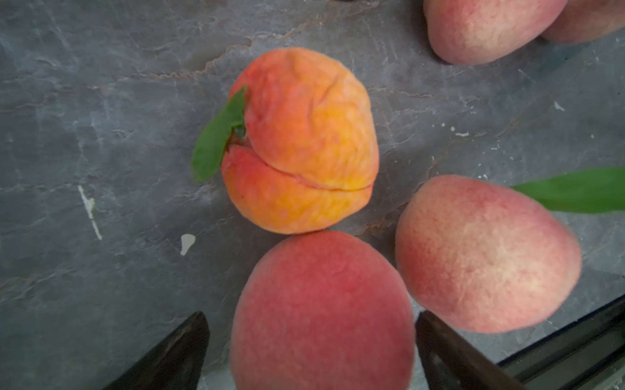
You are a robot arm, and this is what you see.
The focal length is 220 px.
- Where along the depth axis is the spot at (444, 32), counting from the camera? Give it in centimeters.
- Close to 13.4 cm.
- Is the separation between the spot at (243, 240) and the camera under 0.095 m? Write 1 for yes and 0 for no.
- 0
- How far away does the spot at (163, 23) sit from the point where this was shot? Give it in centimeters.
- Depth: 11.6 cm.
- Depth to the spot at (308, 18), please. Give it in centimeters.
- Roughly 13.9 cm.
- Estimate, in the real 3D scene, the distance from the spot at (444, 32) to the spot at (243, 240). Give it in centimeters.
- About 16.8 cm.
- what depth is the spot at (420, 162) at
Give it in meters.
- 0.160 m, roughly.
